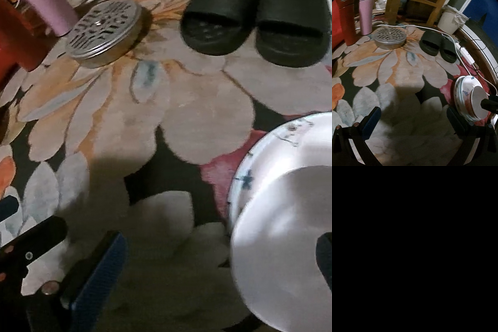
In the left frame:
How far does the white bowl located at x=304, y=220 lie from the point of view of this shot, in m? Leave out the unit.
0.150
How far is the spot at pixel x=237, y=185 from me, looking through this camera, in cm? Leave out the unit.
20.7
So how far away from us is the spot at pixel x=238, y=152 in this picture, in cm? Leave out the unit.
26.3
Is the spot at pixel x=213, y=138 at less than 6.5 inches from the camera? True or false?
False.
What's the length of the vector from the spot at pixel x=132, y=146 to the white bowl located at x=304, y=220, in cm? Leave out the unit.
21.5
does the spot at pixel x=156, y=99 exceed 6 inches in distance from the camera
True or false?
True.
